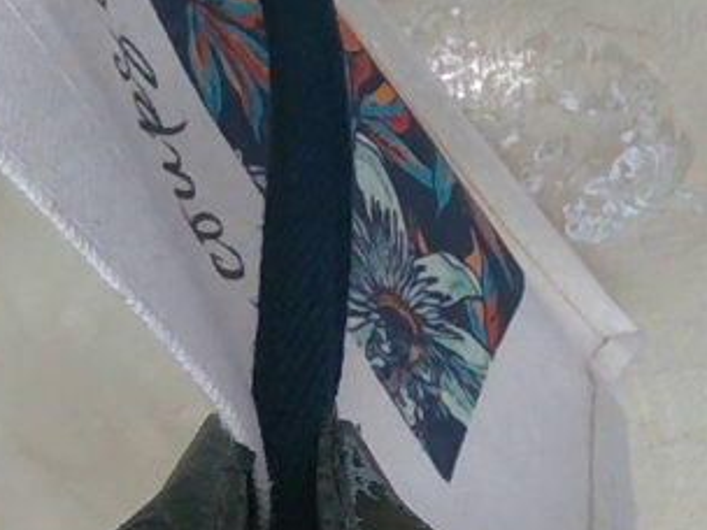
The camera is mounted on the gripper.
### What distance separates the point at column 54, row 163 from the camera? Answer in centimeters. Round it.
It's 12 cm away.

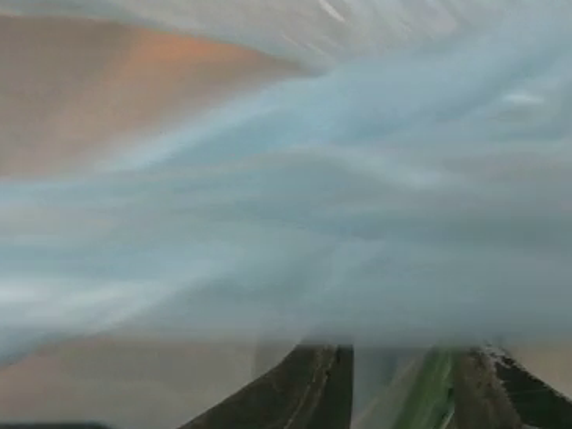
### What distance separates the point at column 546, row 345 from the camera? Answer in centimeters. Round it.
It's 24 cm away.

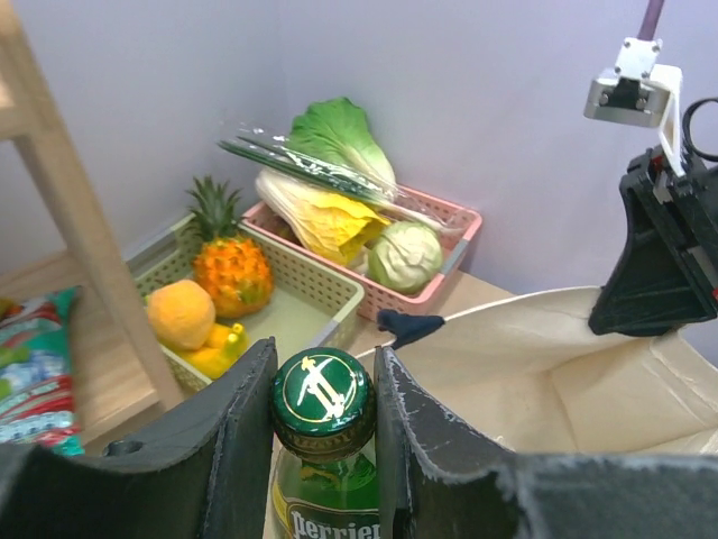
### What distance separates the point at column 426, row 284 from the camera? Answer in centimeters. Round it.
It's 61 cm away.

